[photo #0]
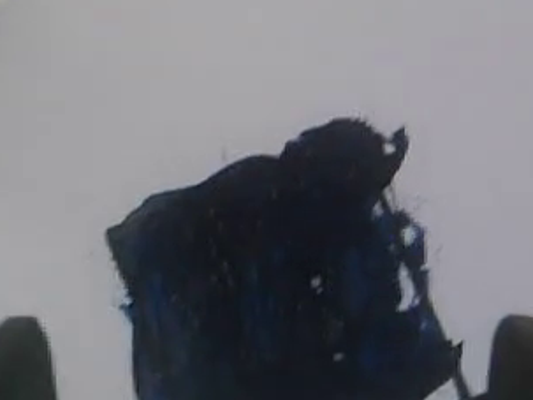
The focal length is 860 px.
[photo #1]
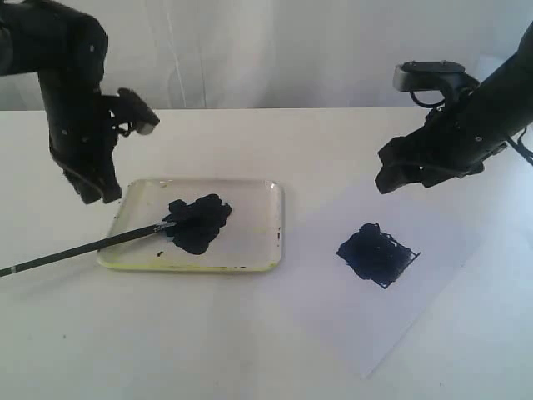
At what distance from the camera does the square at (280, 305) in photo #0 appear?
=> about 25.4 centimetres
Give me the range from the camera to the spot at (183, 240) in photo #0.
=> about 26.2 centimetres
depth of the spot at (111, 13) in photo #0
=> about 27.5 centimetres
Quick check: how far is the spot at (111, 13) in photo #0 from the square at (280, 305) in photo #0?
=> about 10.7 centimetres
